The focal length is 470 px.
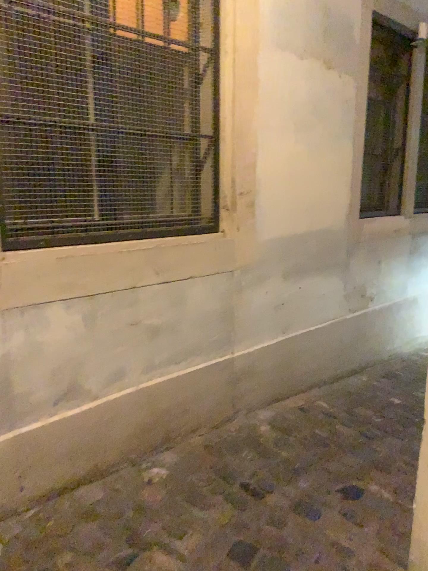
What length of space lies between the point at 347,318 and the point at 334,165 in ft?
3.38

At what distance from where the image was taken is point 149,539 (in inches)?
63.3

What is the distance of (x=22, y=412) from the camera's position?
1654mm

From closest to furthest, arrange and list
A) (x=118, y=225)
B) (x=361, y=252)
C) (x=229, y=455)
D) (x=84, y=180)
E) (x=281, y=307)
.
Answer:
(x=84, y=180) → (x=118, y=225) → (x=229, y=455) → (x=281, y=307) → (x=361, y=252)

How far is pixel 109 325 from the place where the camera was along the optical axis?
187cm

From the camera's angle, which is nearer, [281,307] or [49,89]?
[49,89]

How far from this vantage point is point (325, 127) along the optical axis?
2.71 metres

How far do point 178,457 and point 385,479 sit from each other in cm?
89

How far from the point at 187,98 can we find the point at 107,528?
1.76 metres

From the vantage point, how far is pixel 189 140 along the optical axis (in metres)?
2.17

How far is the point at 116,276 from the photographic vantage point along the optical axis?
1.85 metres

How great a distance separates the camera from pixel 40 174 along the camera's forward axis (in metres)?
1.69

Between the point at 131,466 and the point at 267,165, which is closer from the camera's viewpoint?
the point at 131,466

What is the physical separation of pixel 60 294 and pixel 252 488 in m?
1.07

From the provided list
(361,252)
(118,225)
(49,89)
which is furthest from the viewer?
(361,252)

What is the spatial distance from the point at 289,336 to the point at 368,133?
5.24 ft

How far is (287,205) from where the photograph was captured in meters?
2.56

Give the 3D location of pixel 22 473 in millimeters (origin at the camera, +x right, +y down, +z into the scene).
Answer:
(-677, 687, 1676)

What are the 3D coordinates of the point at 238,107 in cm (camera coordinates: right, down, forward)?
(12, -81, 221)

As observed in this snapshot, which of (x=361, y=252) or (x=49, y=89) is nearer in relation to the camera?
(x=49, y=89)

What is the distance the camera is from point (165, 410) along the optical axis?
6.94 feet

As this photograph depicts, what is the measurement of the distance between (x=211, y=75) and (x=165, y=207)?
660 millimetres

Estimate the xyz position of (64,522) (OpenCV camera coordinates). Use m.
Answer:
(-0.52, 0.85, 1.66)
